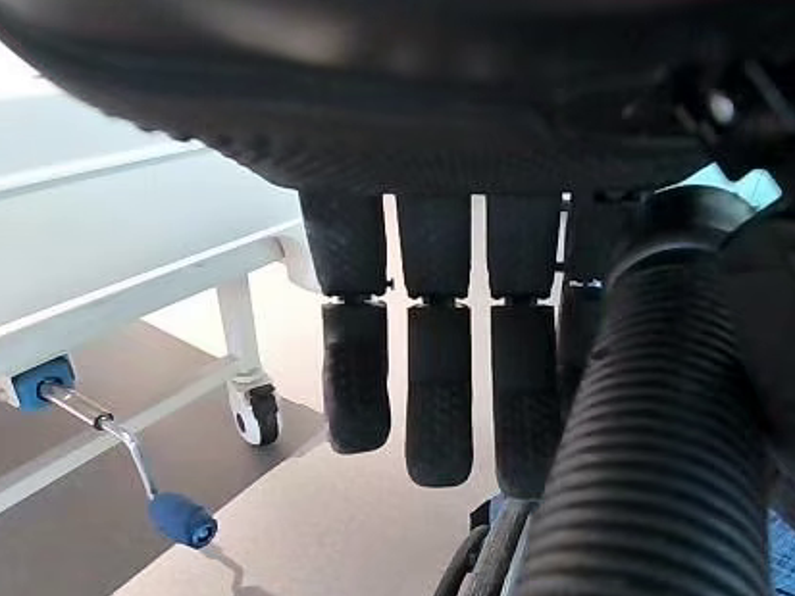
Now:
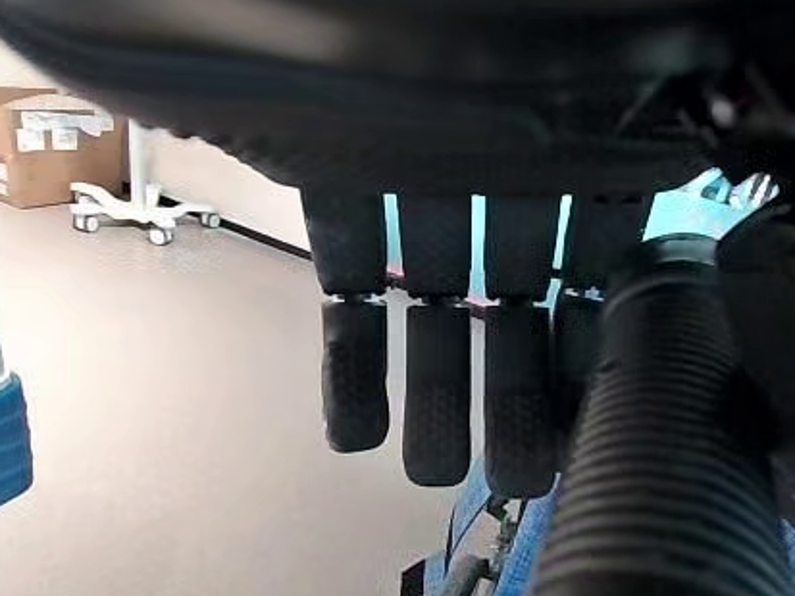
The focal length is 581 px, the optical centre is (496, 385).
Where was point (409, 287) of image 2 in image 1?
on the gripper
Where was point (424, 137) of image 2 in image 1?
on the gripper
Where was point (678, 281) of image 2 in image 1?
on the gripper
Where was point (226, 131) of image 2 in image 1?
on the gripper
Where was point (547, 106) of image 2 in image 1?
on the gripper
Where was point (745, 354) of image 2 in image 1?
on the gripper
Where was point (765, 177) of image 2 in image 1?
on the gripper
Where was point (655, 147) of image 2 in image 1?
on the gripper
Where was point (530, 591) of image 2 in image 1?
on the gripper
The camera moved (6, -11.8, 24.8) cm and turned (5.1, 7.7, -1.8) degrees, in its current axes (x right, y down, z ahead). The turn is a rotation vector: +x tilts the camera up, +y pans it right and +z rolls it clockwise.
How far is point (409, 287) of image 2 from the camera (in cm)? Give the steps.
Match in image 1: it moves with the camera, so can't triangulate
Depth ≈ 12.5 cm
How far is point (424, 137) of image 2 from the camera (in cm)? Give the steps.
Match in image 1: it moves with the camera, so can't triangulate
Depth ≈ 6.2 cm
